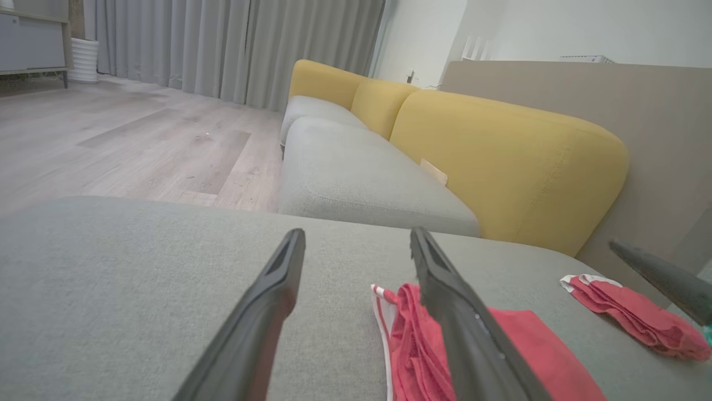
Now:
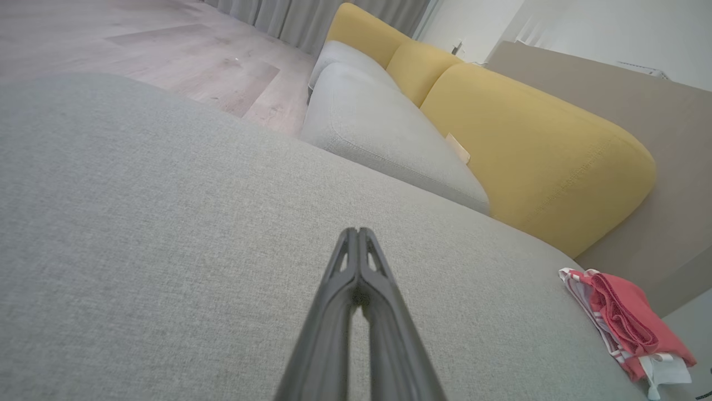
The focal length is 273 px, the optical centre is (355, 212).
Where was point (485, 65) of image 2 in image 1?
[440, 87]
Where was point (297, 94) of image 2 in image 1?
[271, 152]
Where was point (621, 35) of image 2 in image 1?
[556, 31]
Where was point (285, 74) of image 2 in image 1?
[257, 137]
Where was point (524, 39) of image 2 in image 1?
[469, 55]
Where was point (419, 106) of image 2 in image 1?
[388, 138]
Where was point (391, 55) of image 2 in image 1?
[353, 96]
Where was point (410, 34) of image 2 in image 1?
[366, 72]
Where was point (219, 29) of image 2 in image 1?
[186, 109]
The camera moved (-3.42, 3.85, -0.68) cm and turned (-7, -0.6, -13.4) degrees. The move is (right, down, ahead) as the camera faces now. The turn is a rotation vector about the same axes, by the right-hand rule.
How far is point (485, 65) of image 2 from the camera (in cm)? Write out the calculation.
Same point in image 1: (440, 87)
Lens distortion: small
Without the rotation = (440, 87) rotated by (7, 0.6, 13.4) degrees = (481, 70)
Parallax in y = 70 - 65 = 5 px, too small to triangulate
Depth ≈ 173.6 cm
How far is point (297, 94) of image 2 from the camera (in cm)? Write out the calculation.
Same point in image 1: (271, 152)
Lens distortion: small
Without the rotation = (271, 152) rotated by (7, 0.6, 13.4) degrees = (292, 98)
Parallax in x = 292 - 297 = -5 px, too small to triangulate
Depth ≈ 188.1 cm
